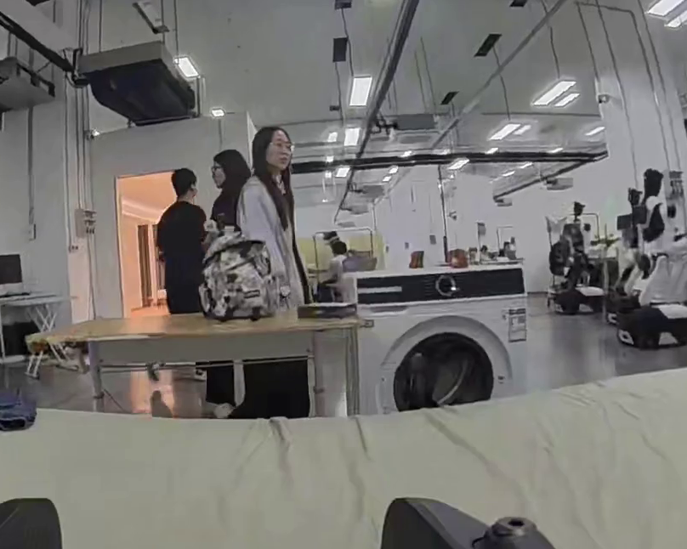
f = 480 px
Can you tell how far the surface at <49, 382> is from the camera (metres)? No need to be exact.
3.77 m
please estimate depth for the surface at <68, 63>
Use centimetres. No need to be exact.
508 cm
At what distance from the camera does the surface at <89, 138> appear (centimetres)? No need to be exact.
612 cm
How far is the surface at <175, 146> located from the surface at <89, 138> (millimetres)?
1310 mm
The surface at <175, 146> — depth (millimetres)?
6339 mm
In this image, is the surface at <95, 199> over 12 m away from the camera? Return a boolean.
False
